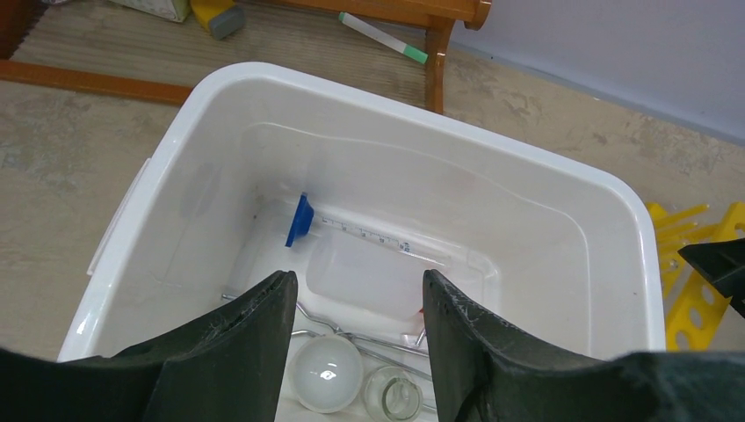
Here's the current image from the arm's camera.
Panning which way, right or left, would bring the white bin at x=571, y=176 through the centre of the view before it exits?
Right.

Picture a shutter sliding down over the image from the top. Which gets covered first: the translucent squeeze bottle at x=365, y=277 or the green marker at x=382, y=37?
The green marker.

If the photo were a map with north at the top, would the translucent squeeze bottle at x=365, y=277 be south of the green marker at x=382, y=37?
Yes.

